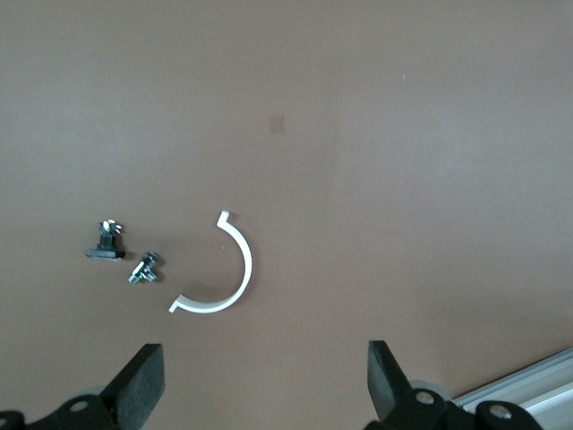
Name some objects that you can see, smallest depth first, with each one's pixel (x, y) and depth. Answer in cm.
black metal fitting: [106, 249]; 57.3 cm
white curved plastic hook: [183, 302]; 59.1 cm

